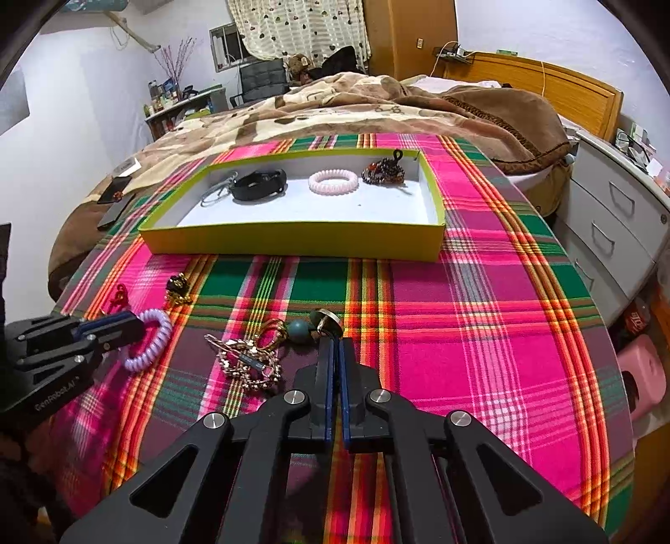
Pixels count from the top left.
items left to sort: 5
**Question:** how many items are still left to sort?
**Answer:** 5 items

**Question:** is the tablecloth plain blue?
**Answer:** No, it's multicolored plaid, mostly pink.

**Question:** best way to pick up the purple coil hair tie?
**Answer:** Pinch one side of the ring gently and lift straight up so the coil doesn't stretch.

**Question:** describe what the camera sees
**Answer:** Robot grippers reach over a plaid-covered table with hair ties, jewelry and a shallow box on it, with a bed and drawers behind.

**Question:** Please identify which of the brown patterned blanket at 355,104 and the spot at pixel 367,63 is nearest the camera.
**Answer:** the brown patterned blanket at 355,104

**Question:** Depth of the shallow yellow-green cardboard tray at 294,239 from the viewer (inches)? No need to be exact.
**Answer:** 7 inches

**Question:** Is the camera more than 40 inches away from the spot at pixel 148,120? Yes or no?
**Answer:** yes

